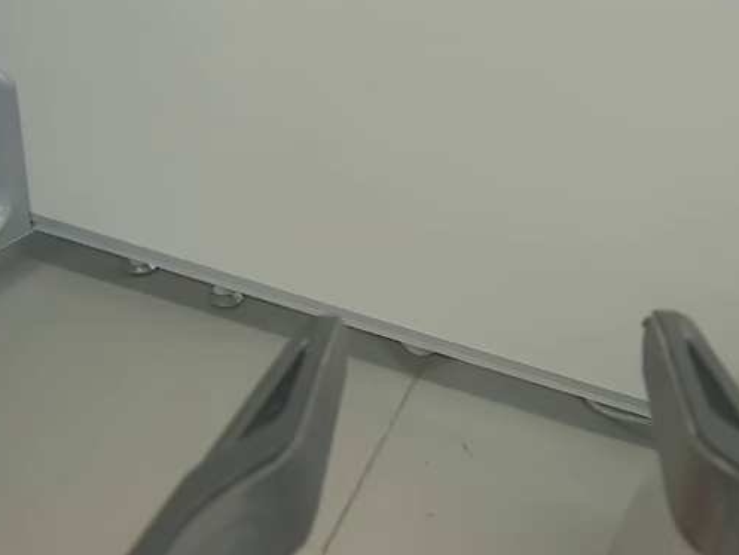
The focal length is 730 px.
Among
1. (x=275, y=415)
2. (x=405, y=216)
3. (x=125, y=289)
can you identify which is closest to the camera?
(x=275, y=415)

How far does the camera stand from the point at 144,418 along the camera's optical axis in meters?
0.755

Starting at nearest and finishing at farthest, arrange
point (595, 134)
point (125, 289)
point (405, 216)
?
point (595, 134) < point (405, 216) < point (125, 289)

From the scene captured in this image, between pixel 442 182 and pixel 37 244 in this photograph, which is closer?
pixel 442 182

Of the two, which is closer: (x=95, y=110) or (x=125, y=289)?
(x=95, y=110)

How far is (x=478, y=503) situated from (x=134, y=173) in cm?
48.5

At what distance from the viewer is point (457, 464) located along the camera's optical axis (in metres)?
0.760

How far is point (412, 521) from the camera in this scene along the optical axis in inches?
27.44

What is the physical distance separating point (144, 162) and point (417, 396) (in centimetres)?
38.0

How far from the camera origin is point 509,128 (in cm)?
65.6

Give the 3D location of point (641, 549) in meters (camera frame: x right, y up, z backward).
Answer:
(0.170, -0.171, -0.460)

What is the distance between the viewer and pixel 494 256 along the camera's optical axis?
735mm

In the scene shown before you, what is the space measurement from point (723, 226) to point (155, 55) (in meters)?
0.560

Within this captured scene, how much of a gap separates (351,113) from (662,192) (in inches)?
11.76

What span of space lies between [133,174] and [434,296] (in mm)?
341

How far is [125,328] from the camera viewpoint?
858mm

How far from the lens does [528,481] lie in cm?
75.5

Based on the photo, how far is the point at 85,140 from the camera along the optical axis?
80.4 cm

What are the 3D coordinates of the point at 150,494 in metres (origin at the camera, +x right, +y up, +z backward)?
(-0.184, -0.184, -0.684)

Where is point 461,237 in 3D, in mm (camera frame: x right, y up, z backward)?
(91, 40, -735)

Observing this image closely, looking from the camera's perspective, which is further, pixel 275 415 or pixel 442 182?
pixel 442 182

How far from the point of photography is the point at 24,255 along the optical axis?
0.945m

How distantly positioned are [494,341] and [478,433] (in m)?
0.099
